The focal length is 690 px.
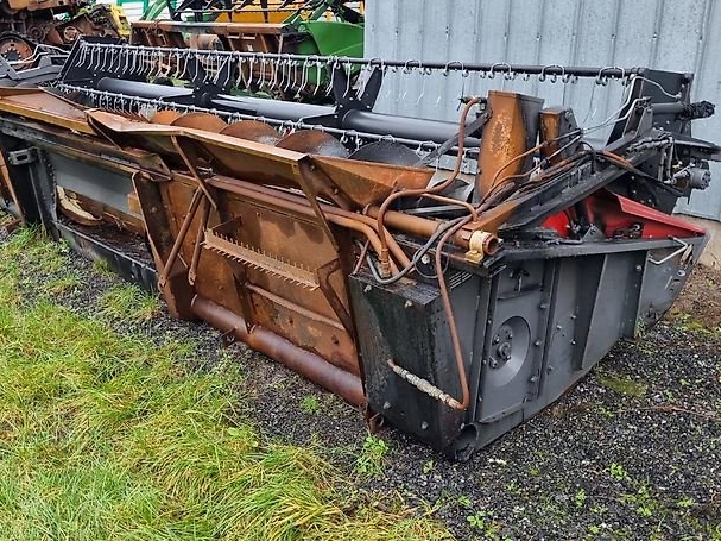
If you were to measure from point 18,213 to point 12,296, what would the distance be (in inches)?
38.0

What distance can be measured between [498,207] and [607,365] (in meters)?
1.49

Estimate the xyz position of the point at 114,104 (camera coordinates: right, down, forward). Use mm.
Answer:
(-1434, -969, 3962)

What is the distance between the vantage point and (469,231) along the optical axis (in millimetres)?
1759

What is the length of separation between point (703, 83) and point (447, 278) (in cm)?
276

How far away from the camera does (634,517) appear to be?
2.14 metres

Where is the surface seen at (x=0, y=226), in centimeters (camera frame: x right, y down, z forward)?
(-249, -30, 469)

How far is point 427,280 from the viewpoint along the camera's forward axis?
1.91 metres

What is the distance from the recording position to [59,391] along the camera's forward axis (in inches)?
109

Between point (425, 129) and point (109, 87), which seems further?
point (109, 87)

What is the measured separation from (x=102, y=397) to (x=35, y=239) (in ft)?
6.98

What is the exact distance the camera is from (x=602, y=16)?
411 centimetres

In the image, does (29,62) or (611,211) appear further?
(29,62)

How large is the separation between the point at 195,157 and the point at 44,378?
1.16m

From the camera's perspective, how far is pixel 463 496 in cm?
221

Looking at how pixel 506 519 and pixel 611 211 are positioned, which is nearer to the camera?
pixel 506 519

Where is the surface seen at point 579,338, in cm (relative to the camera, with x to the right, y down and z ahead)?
(78, 24, 253)

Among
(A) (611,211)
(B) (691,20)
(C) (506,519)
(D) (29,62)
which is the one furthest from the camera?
(D) (29,62)

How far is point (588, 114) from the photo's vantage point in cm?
432

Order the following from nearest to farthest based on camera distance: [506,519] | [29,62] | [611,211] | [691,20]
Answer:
[506,519], [611,211], [691,20], [29,62]

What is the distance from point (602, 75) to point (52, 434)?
7.78 ft

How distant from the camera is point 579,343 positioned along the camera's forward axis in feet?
8.33

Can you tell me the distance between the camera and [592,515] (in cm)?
214
